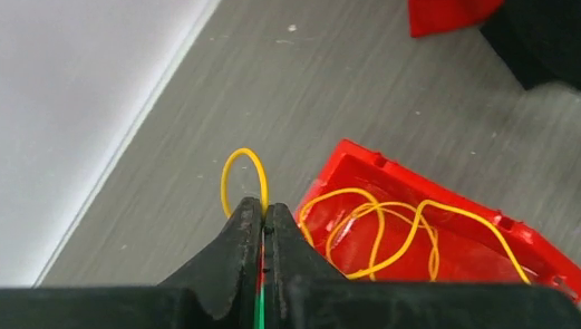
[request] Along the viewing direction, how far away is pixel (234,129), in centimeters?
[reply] 48.5 cm
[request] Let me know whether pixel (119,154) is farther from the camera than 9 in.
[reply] yep
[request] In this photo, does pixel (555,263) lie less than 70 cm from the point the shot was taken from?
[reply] yep
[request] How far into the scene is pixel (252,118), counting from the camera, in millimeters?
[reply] 482 mm
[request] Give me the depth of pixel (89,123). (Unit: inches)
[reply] 19.9 in
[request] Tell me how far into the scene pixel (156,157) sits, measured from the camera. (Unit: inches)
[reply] 20.1 in
